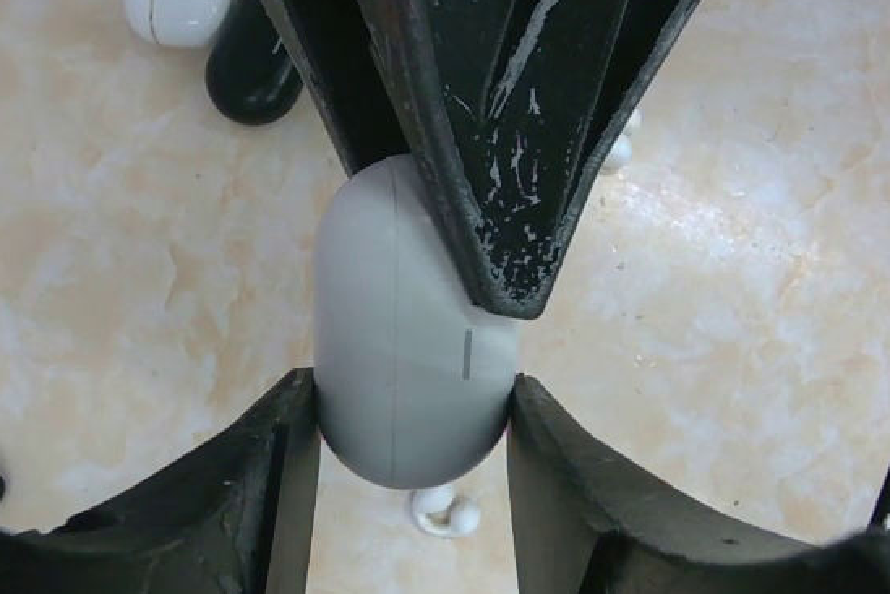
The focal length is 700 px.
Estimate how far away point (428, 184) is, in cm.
10.8
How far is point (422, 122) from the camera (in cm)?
10.1
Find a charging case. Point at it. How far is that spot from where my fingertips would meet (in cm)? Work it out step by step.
Where the fingertips would meet: at (410, 394), depth ≈ 14.9 cm
Charging case: at (402, 304), depth ≈ 12.0 cm
Ahead = object depth − fingertip depth = 12.0 − 14.9 = -2.9 cm
Right of the fingertips ≈ -0.1 cm
Down from the fingertips ≈ -1.9 cm
Distance = √(ahead² + right² + down²) = √((-2.9)² + (-0.1)² + (-1.9)²) = 3.5 cm
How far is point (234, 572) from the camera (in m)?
0.078
